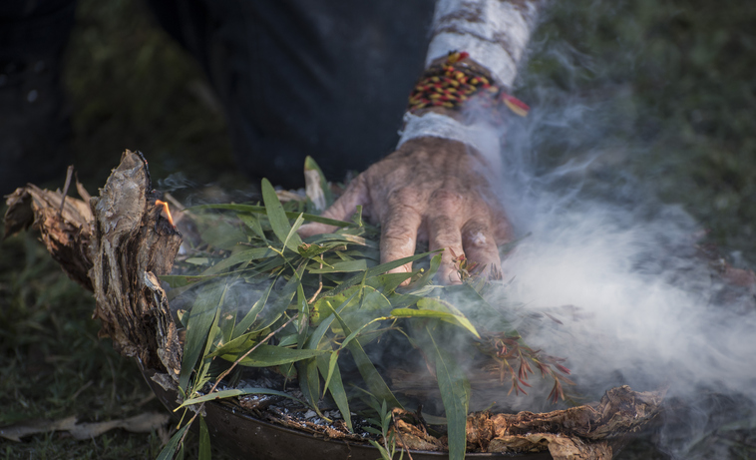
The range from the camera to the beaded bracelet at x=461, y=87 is 46.3 cm.
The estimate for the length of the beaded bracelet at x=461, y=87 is 8.0 cm.
